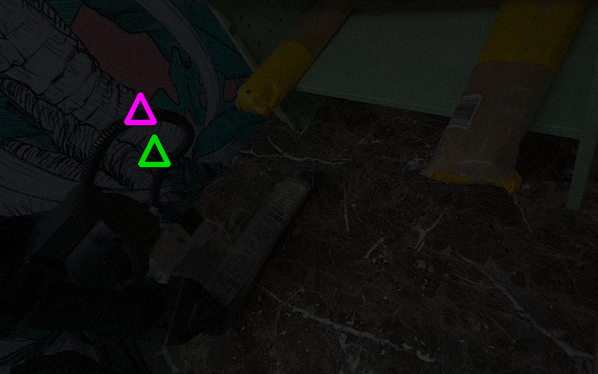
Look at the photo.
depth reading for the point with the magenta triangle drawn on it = 688 mm
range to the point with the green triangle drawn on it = 723 mm
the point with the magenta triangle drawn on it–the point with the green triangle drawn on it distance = 79 mm
